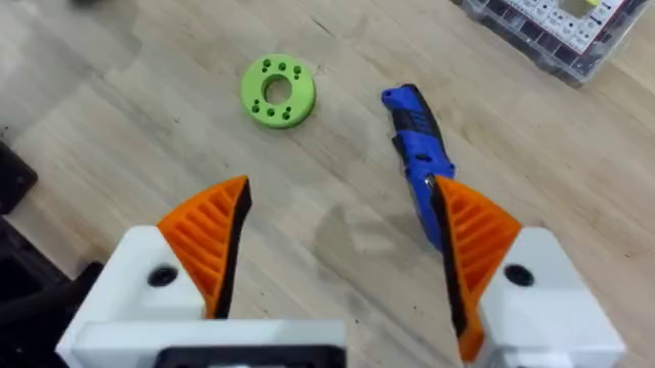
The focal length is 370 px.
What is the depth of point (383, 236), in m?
0.455
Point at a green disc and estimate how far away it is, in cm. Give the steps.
Pixel: (282, 116)
Endpoints: (278, 54), (278, 128)
Size in pixels = 128 - 54 = 74 px
Physical size ≈ 9.0 cm
Depth = focal length × physical size / size in pixels = 370 × 9.0 / 74 = 45.0 cm
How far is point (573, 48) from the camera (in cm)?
42.2
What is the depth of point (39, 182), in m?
0.483
